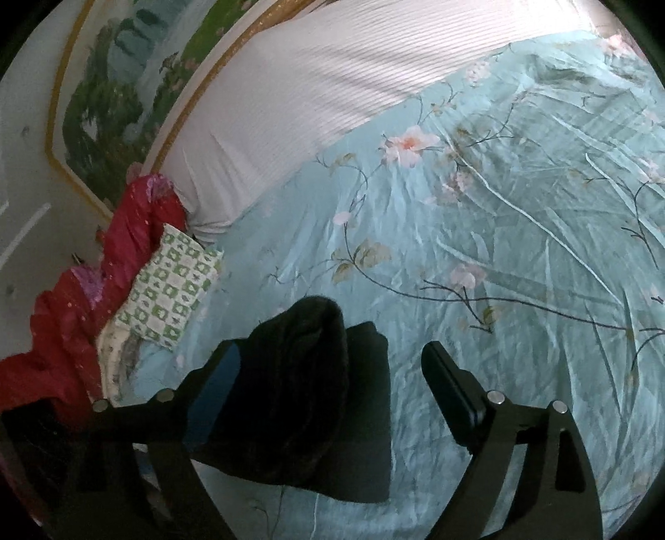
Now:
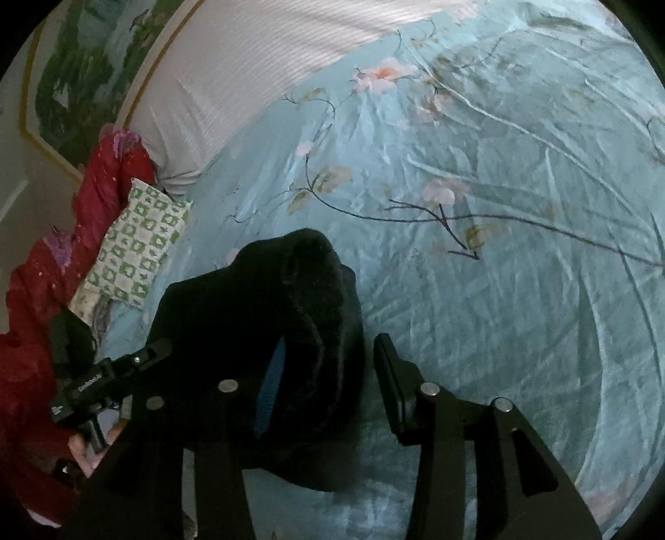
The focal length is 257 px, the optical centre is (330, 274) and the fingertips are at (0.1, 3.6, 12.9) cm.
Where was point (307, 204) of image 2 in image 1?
[351, 276]
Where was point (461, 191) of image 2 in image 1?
[480, 277]
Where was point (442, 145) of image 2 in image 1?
[465, 230]
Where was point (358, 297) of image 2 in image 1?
[388, 360]
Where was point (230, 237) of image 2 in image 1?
[273, 297]
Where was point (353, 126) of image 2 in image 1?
[386, 201]
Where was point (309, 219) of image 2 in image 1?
[354, 291]
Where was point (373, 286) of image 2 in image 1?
[412, 351]
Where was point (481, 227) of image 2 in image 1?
[494, 308]
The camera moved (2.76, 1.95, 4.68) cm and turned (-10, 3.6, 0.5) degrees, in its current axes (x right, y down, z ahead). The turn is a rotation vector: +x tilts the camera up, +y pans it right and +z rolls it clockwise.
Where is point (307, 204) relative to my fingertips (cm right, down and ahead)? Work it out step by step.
Same point in image 1: (351, 276)
Lens distortion: small
Corrected for the turn = (351, 276) rotated by (10, -3.6, -0.5) degrees = (335, 231)
Disparity in x = 335 - 307 = 28 px
Pixels from centre = 335 - 330 = 5 px
Depth = (focal length × move right - pixels from centre × move ahead) / disparity = (257 × 2.76 - 5 × 4.68) / 28 = (709.32 - 23.4) / 28 = 685.92 / 28 = 24.5 cm
Right of the camera ≈ -2.3 cm
Down from the camera ≈ -6.8 cm
From the fingertips = (right, down, depth) - fingertips = (-2.3, -6.8, 24.5) - (0.1, 3.6, 12.9) = (-2.4, -10.4, 11.6) cm
Would the fingertips close on that exact spot? no
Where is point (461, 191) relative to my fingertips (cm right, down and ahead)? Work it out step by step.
Same point in image 1: (480, 277)
Lens distortion: too large to triangulate
Depth ≈ 13.2 cm
Right of the camera ≈ 7.8 cm
Down from the camera ≈ -4.9 cm
From the fingertips = (right, down, depth) - fingertips = (7.8, -4.9, 13.2) - (0.1, 3.6, 12.9) = (7.7, -8.5, 0.3) cm
Would the fingertips close on that exact spot? no
